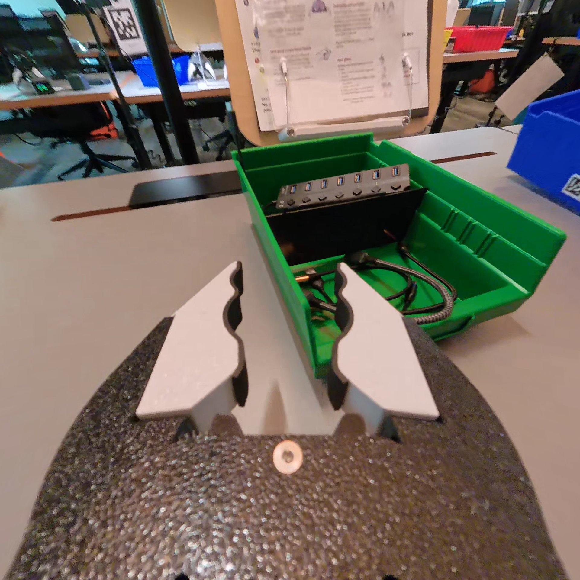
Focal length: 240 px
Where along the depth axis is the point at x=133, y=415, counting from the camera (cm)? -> The depth is 6.1 centimeters.
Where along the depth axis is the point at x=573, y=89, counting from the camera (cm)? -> The depth is 227.0 centimeters.
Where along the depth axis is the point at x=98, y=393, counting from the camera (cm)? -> The depth is 6.5 centimeters.
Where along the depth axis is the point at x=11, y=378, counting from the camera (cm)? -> The depth is 22.4 centimeters.
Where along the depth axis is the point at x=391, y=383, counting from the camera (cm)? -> The depth is 6.9 centimeters.
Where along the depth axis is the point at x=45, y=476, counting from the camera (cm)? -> The depth is 16.8 centimeters.
